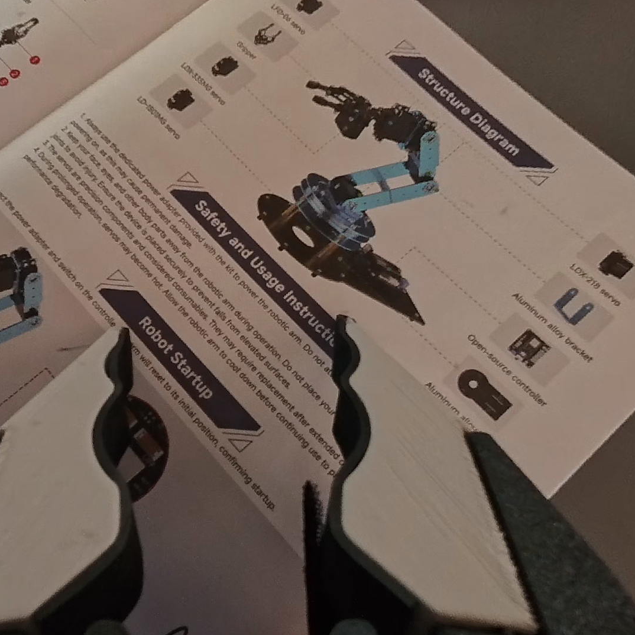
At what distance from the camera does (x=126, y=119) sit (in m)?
0.18

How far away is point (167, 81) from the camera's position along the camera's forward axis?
0.608 feet

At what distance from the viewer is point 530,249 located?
17.6 cm

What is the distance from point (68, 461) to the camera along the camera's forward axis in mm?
76

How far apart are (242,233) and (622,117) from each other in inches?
5.54

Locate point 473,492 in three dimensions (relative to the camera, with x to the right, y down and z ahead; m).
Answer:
(0.025, 0.030, 0.081)

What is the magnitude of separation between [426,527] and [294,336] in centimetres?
8.8

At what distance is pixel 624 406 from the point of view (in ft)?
0.52

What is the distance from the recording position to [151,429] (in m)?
0.14

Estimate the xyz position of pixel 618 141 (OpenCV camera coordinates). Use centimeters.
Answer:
(10.0, -5.8, 19.6)

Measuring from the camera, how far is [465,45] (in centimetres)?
20.6

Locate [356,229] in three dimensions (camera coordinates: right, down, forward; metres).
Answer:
(0.011, -0.028, 0.172)

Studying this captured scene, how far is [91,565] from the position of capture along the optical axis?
0.06 metres

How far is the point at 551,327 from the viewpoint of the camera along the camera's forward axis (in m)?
0.17
